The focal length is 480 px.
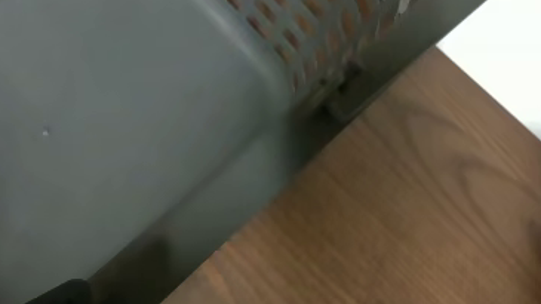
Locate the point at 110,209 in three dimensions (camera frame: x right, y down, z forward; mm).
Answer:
(-115, 42, 367)

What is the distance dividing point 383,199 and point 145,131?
22.4cm

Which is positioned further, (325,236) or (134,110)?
(325,236)

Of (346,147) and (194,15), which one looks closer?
(194,15)

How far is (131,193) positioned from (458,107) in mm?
349

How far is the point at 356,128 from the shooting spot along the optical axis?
0.472 metres

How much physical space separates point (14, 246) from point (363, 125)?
1.013 ft

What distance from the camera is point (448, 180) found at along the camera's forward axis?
479mm

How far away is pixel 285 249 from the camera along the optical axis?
1.379 ft

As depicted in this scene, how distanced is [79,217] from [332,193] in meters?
0.212

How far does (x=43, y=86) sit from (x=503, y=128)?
453mm

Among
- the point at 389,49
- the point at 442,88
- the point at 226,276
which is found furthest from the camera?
the point at 442,88

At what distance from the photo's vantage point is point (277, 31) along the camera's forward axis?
15.67 inches

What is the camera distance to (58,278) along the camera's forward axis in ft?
1.138

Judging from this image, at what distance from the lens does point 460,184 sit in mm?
481

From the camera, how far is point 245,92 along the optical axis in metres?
0.418

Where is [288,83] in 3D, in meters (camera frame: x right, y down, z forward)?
(0.017, -0.060, 0.421)

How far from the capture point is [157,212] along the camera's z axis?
37.4 centimetres

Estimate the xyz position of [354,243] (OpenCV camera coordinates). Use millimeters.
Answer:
(78, 84, 436)

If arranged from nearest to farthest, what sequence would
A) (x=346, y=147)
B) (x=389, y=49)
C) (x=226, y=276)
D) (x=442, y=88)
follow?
1. (x=389, y=49)
2. (x=226, y=276)
3. (x=346, y=147)
4. (x=442, y=88)

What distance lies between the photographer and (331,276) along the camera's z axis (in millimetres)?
422

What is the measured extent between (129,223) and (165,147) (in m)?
0.063
